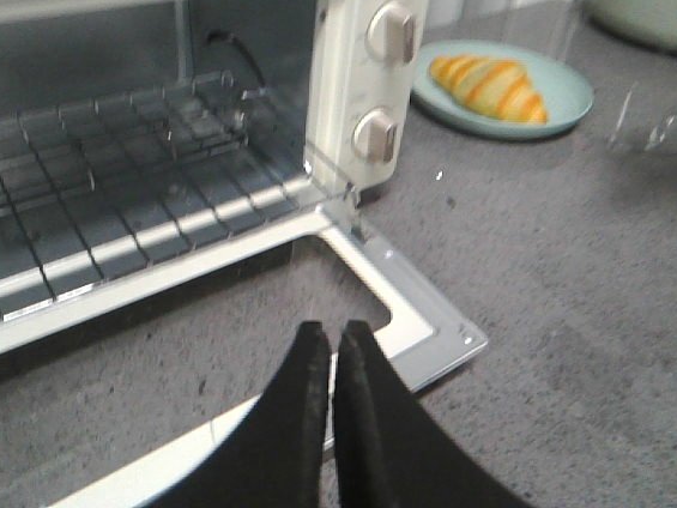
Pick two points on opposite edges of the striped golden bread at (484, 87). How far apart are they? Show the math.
True size ≈ 11.2 cm
Endpoints: (436, 82), (538, 93)
Apparent size = √((538 - 436)² + (93 - 82)²) = 103 px
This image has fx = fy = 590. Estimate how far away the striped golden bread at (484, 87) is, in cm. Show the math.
Depth = focal length · true size / apparent size = 590 · 11.2 / 103 = 64.2 cm
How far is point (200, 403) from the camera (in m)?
0.324
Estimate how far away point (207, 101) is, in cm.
49.8
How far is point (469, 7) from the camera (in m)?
0.868
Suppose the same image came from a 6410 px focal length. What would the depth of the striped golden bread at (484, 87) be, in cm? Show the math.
Depth = focal length · true size / apparent size = 6410 · 11.2 / 103 = 697.0 cm
